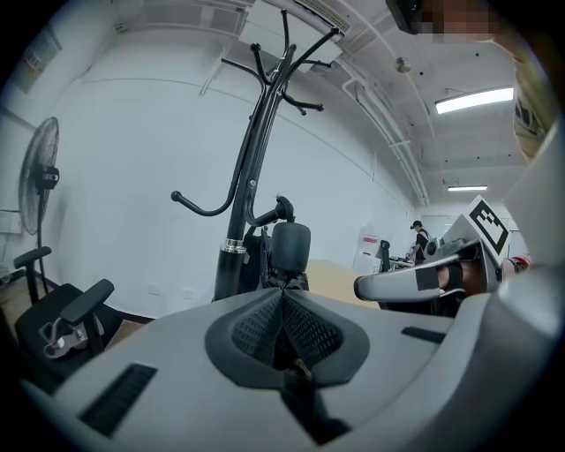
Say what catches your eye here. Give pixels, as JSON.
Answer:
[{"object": "fan", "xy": [40, 176]}]

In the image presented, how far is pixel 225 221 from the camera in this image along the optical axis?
3.495 feet

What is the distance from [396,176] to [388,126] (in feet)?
6.10

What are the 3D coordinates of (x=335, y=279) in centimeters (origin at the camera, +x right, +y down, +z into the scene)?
(39.9, 43.0, 95.0)

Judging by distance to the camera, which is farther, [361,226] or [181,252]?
[361,226]

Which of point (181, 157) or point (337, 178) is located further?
point (337, 178)

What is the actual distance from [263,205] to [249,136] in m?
1.01

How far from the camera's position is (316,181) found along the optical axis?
1.57 m

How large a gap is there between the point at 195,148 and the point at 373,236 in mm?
2520

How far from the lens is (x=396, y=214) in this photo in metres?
3.10

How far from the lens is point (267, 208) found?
1.28 metres

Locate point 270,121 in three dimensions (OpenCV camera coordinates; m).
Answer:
(-0.030, -0.241, 0.266)

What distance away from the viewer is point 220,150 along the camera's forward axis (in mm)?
1011

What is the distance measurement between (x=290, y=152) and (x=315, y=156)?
385mm

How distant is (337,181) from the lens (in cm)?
177.6

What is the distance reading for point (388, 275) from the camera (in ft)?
0.33

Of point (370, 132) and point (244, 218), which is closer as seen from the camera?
point (244, 218)

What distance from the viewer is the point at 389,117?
152.8 centimetres
